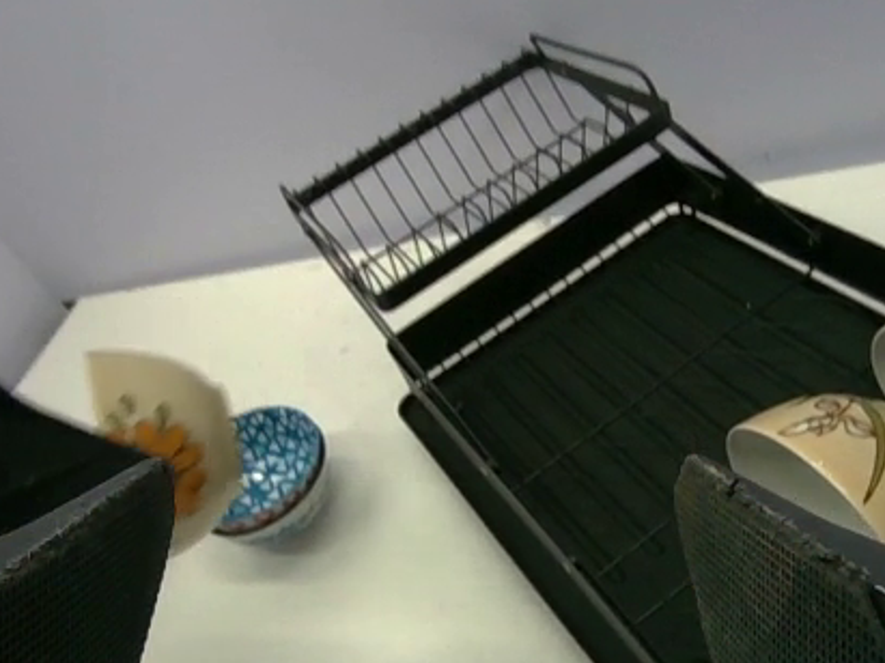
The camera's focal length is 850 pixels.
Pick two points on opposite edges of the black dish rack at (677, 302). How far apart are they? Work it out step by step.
Real span ≈ 30.7 cm
Edges: (497, 539), (870, 243)
Span in pixels = sqrt((870 - 497)^2 + (539 - 243)^2) = 476 px
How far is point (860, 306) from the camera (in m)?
0.579
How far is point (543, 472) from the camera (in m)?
0.593
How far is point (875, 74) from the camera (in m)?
0.708
